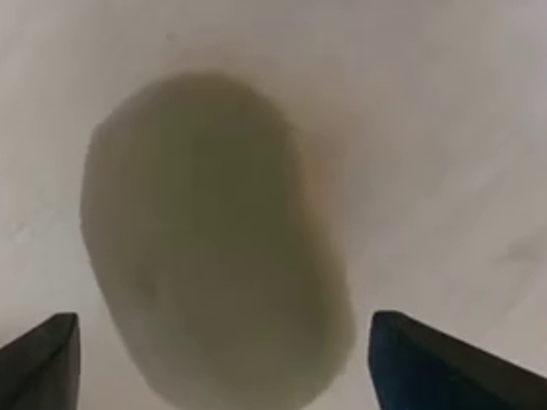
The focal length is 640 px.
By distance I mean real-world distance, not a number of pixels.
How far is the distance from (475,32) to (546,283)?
0.061 m

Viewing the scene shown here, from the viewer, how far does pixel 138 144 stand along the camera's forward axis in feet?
0.457

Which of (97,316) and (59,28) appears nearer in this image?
(59,28)

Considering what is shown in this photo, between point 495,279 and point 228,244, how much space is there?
65 millimetres

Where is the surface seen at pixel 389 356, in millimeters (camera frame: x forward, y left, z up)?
(103, -17, -24)

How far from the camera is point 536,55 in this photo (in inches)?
5.53

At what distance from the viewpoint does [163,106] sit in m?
0.142

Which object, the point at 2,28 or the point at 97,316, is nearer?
the point at 2,28

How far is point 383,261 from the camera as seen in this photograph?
0.158 meters

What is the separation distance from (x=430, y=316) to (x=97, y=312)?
0.085m

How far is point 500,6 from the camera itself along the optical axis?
0.449ft

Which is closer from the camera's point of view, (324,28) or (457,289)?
(324,28)

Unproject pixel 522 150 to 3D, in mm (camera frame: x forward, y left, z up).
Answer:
(147, -52, 12)

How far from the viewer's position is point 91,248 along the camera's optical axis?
0.144 metres

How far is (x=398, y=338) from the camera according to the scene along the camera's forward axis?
0.326 feet

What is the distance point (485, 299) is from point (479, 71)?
54 millimetres

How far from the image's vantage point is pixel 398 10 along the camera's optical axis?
0.451 feet

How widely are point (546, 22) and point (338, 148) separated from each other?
0.047m

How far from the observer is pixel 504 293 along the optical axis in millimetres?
159

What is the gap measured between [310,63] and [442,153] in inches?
1.38

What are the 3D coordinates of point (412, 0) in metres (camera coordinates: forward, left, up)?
(0.137, -0.027, 0.041)
